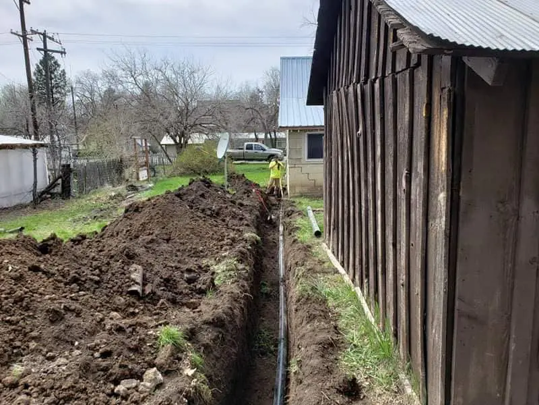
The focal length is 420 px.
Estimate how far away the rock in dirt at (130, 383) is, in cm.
368.8
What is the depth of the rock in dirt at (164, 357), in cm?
410.2
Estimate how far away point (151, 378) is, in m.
3.81
